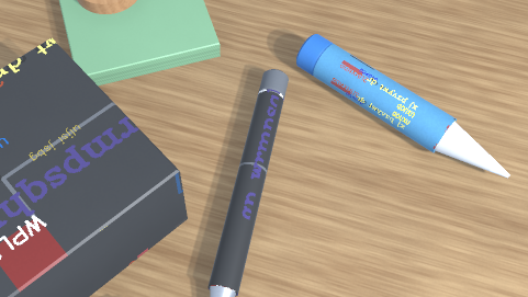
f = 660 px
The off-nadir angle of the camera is 30 degrees.
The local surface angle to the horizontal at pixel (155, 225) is 90 degrees.
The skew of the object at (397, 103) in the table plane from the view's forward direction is 55 degrees.
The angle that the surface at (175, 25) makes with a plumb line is 90 degrees.
